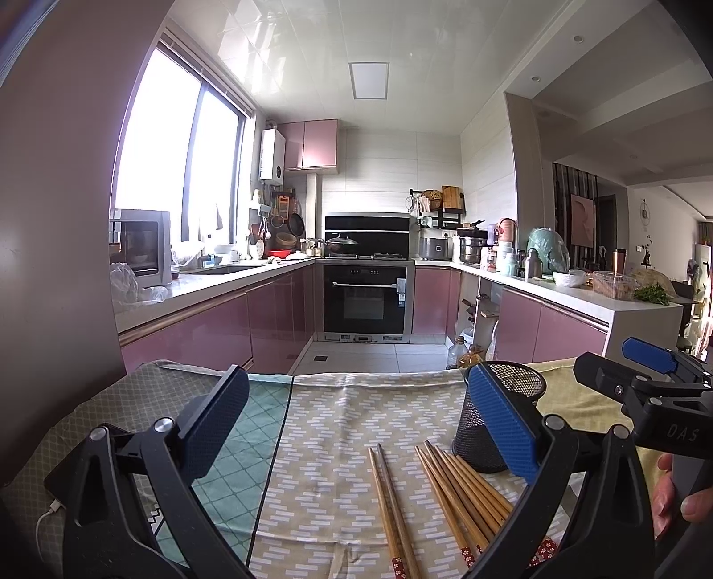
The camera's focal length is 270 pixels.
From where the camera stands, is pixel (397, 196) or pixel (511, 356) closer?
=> Pixel (511, 356).
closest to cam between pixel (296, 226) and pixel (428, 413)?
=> Pixel (428, 413).
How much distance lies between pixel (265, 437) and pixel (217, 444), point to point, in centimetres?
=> 24.5 centimeters.
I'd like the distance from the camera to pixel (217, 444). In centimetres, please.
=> 7.6 centimeters.
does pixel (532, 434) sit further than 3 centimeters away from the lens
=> Yes.
